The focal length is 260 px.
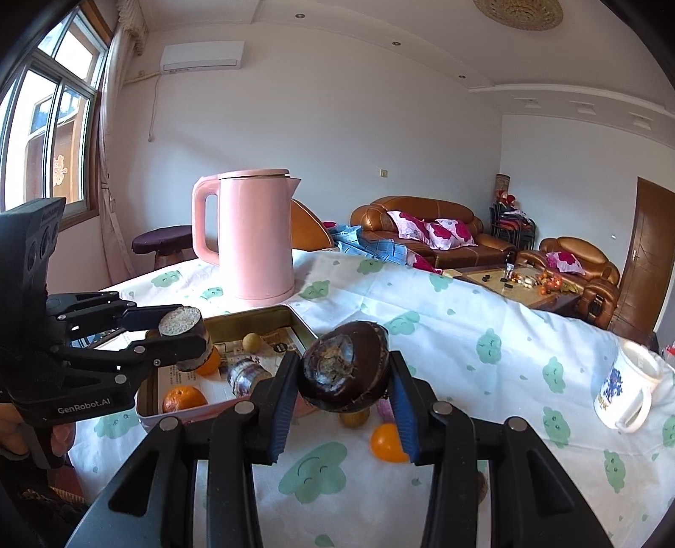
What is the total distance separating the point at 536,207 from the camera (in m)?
3.202

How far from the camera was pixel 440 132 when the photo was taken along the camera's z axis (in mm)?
3007

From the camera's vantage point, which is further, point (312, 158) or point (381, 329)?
point (312, 158)

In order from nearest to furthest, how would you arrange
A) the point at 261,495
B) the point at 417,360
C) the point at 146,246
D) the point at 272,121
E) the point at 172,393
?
1. the point at 261,495
2. the point at 172,393
3. the point at 417,360
4. the point at 146,246
5. the point at 272,121

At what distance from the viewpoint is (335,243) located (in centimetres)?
146.9

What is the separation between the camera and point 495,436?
0.195 ft

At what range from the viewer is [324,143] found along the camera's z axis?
2472 millimetres

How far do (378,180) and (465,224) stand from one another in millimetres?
1322

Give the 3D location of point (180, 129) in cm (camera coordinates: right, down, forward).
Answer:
(-143.9, -136.7, 181.3)

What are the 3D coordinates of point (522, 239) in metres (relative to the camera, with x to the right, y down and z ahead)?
(2.777, -0.573, 3.188)

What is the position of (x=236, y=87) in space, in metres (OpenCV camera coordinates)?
(-0.967, -1.814, 1.895)

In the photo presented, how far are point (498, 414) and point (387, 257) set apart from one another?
1412 millimetres

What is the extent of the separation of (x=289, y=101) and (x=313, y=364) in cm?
276.0

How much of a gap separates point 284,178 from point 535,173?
451.4 centimetres

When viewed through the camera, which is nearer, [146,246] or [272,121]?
[146,246]

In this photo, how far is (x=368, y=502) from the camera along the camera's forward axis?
141 mm

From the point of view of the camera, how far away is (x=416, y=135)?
9.448 feet

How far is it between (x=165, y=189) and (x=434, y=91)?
3.472 m

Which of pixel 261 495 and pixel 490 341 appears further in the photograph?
pixel 490 341

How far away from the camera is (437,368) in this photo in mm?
302

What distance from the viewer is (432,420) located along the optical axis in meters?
0.069

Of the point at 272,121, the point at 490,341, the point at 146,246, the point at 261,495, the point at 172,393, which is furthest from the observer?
the point at 272,121

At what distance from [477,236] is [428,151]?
4.342 ft
